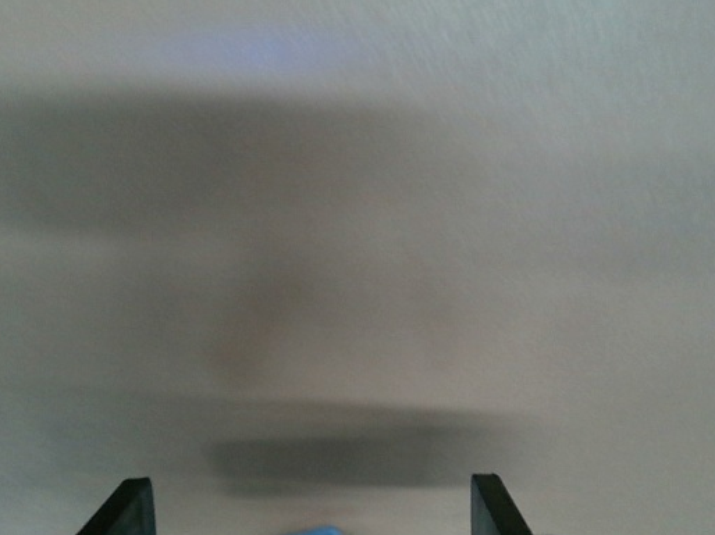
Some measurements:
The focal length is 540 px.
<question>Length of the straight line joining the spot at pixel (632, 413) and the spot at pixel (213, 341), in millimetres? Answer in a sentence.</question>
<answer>The estimated distance from the spot at pixel (213, 341) to the spot at pixel (632, 413) is 129 millimetres.</answer>
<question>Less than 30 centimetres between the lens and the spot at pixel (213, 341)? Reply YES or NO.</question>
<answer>YES</answer>
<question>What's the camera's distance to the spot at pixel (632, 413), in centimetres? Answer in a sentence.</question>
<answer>In this image, the depth of the spot at pixel (632, 413) is roughly 16.5 centimetres.</answer>
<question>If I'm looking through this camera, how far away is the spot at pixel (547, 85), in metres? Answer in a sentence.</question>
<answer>Along the camera's viewing axis, the spot at pixel (547, 85) is 0.133 metres out.</answer>
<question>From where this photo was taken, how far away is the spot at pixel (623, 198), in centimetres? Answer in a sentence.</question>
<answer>The range from the camera to the spot at pixel (623, 198) is 14.3 centimetres.</answer>
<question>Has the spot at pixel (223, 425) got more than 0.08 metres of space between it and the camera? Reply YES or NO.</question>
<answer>YES</answer>
